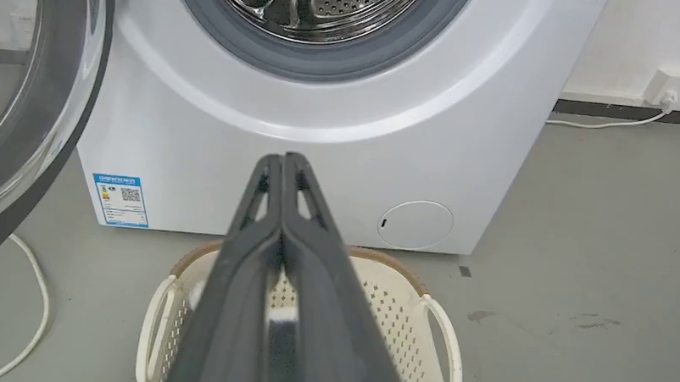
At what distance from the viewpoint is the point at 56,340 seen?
1.712 ft

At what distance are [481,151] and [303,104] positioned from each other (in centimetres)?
24.2

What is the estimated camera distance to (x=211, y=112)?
1.635ft

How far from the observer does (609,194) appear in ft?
3.10

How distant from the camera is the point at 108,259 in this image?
24.37 inches

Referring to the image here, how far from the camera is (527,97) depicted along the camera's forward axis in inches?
20.05

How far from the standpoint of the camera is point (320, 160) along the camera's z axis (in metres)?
0.56

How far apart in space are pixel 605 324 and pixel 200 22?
29.11 inches

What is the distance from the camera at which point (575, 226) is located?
858 millimetres

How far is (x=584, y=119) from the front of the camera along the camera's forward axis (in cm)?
117.3

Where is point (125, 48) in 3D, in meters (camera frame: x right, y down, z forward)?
(-0.243, -0.160, 0.430)

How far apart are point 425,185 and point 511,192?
382 mm

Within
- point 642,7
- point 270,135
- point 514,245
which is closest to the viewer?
point 270,135

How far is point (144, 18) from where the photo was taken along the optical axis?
0.43m

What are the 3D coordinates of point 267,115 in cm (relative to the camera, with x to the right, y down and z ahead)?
(-9.5, -9.7, 52.2)

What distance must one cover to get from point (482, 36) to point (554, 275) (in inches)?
18.50

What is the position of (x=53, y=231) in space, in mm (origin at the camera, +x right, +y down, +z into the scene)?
(-468, 70, 636)

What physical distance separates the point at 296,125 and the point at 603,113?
101.0 cm

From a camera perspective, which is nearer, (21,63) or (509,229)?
(21,63)

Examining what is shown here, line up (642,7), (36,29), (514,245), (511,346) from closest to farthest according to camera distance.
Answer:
1. (36,29)
2. (511,346)
3. (514,245)
4. (642,7)

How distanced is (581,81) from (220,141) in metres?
1.00

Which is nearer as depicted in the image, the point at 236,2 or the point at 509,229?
the point at 236,2

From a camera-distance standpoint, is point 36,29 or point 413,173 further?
point 413,173
